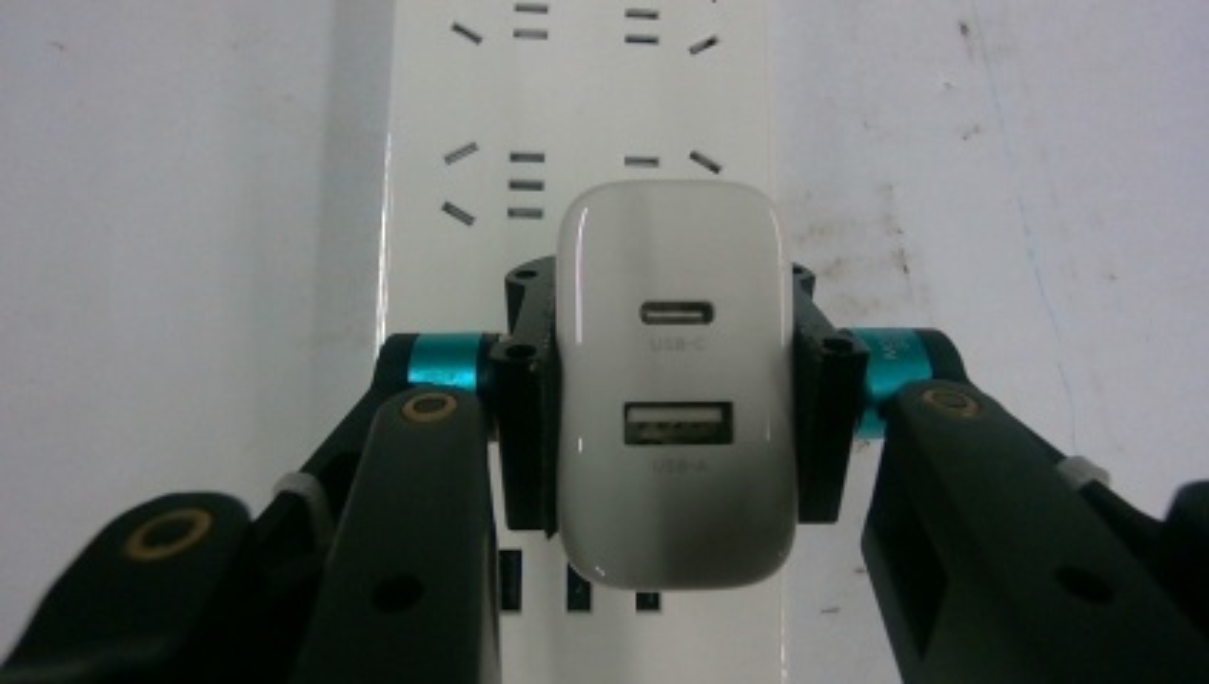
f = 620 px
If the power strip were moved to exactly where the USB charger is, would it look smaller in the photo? no
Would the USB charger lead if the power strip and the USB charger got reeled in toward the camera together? yes
